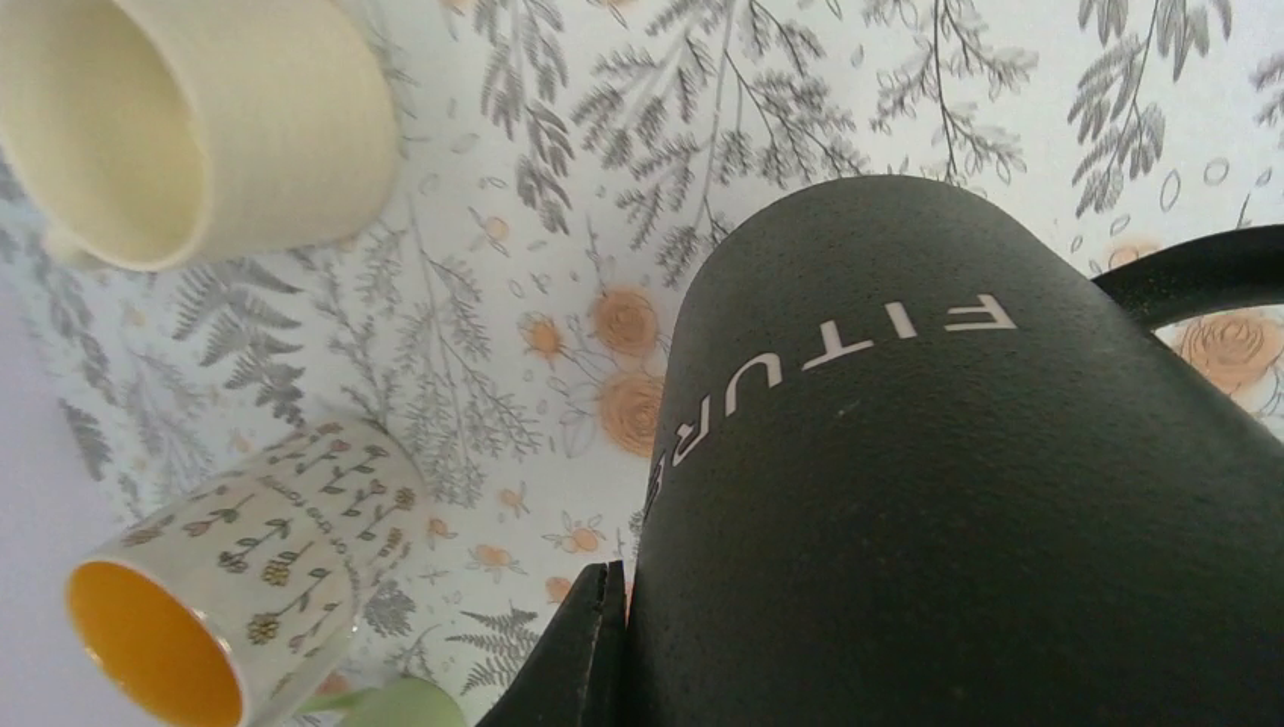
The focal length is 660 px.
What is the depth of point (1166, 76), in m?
0.184
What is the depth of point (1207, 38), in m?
0.178
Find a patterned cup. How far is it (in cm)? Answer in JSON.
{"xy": [215, 599], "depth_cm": 22.9}
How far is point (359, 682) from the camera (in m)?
0.421
